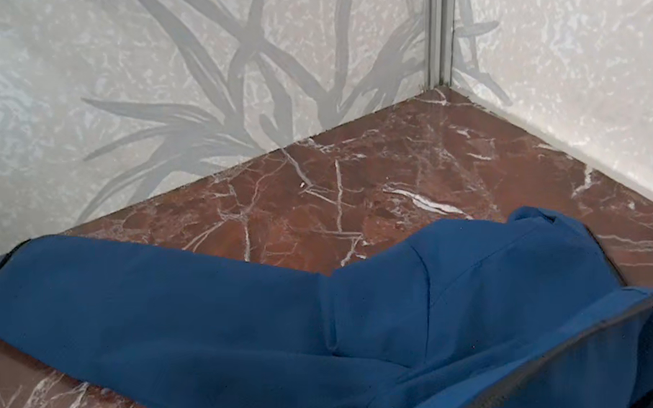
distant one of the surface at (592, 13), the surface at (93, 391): surface at (592, 13)
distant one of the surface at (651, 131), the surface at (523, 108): surface at (523, 108)
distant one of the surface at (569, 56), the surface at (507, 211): surface at (569, 56)
